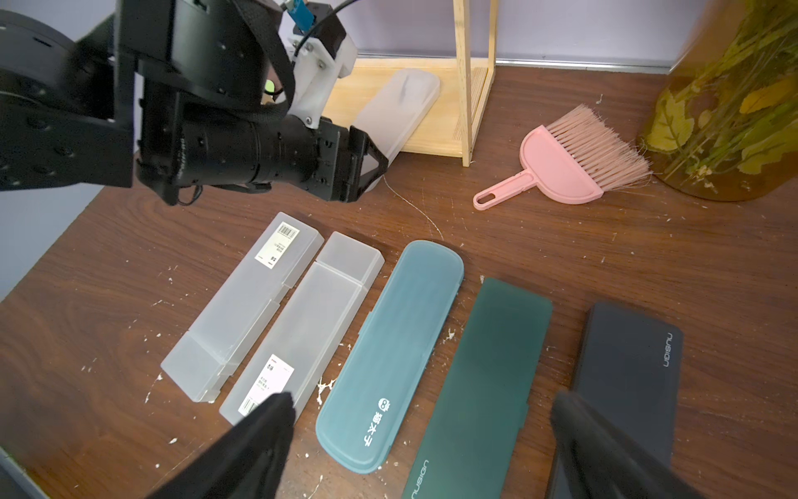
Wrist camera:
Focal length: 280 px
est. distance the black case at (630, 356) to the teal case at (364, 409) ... 24.1 centimeters
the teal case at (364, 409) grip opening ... 7.6 centimeters
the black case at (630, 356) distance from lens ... 23.9 centimeters
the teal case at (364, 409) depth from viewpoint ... 26.7 centimeters
